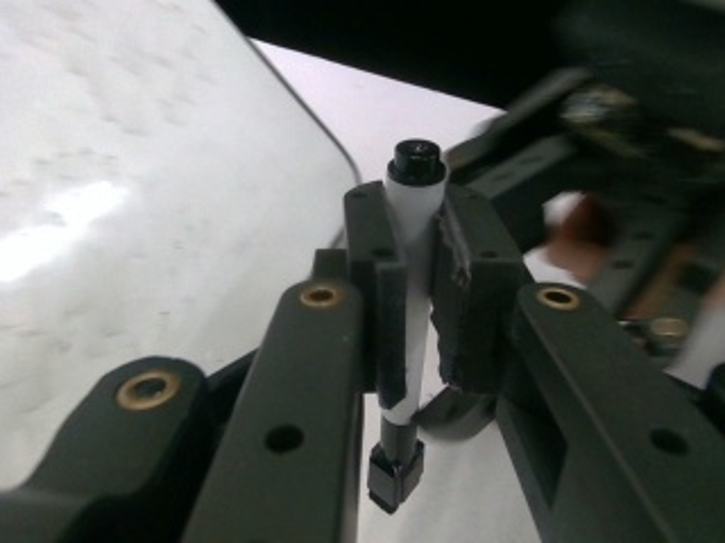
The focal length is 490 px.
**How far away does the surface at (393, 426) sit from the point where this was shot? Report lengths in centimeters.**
Around 13.3 cm.

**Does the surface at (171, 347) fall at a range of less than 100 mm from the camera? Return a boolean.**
False

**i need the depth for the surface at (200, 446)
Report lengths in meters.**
Around 0.065 m.

